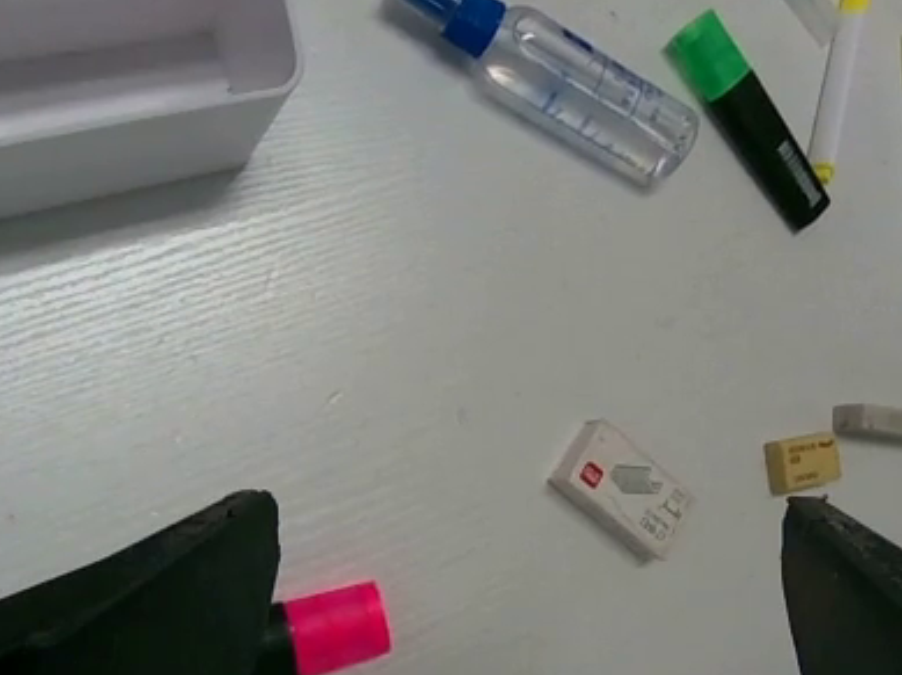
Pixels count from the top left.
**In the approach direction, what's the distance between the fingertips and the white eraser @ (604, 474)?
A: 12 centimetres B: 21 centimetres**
A

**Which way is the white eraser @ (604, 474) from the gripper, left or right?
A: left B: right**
B

